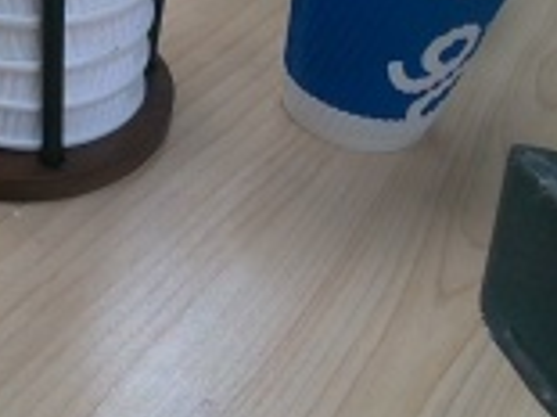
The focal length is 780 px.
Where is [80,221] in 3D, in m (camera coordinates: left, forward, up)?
(0.062, 0.238, -0.004)

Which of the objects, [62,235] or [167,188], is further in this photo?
[167,188]

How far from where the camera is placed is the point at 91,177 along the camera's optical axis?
9.58 inches

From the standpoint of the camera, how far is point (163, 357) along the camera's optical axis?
0.686ft

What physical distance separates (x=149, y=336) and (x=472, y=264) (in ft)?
0.36

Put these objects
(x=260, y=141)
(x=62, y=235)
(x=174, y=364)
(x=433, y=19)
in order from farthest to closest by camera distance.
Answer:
1. (x=260, y=141)
2. (x=433, y=19)
3. (x=62, y=235)
4. (x=174, y=364)

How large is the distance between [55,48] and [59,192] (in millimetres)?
50

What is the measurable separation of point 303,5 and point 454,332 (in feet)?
0.38

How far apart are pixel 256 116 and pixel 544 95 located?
0.420 feet

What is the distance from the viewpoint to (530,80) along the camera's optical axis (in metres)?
0.36

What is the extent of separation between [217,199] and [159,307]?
5.1 cm

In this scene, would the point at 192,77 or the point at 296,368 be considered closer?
the point at 296,368

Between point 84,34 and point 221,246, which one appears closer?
point 84,34

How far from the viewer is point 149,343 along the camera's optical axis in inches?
8.34

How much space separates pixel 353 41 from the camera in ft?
0.86

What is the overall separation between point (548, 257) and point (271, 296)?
0.514 feet

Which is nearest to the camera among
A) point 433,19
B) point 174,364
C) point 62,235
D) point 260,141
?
point 174,364

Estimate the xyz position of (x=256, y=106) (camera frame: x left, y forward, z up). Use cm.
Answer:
(0.9, 30.2, 3.9)

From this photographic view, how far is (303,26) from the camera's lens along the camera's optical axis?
274 millimetres

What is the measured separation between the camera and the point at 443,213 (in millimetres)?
279

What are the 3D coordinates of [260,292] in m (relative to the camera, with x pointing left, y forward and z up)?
(0.006, 0.234, -0.025)

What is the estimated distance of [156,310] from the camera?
0.22m

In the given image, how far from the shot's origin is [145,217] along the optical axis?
0.25 m
